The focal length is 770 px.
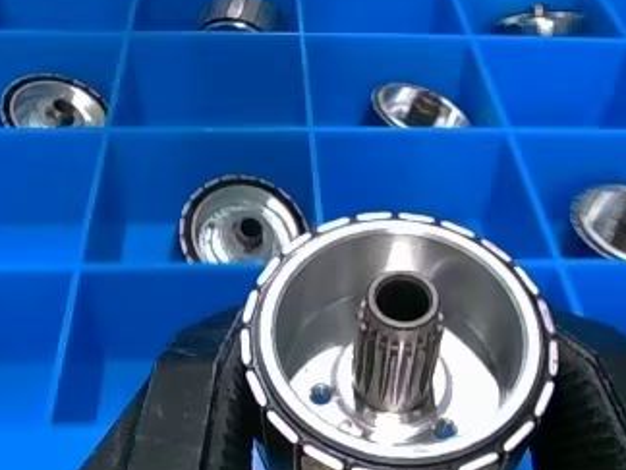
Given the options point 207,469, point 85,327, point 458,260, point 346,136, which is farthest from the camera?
point 346,136

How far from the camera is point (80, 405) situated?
160 millimetres

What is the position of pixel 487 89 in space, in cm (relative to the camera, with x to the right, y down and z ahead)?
(5.2, -4.3, 22.5)

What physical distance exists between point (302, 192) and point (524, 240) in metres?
0.060

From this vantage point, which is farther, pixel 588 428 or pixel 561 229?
pixel 561 229

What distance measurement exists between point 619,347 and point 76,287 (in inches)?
4.52

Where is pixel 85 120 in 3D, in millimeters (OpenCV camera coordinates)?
(-67, -34, 222)

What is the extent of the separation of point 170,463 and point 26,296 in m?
0.115

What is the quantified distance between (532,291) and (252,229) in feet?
0.356

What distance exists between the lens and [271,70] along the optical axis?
9.36 inches

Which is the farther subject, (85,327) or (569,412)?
(85,327)

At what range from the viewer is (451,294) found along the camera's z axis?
9.2 centimetres

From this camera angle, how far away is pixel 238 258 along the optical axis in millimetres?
184

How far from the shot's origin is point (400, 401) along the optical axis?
8.2 centimetres

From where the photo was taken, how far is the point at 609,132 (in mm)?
211

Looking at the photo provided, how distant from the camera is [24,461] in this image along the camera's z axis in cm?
11.2

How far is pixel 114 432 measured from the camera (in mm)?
72

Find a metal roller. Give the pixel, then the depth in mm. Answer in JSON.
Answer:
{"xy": [397, 376], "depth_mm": 80}
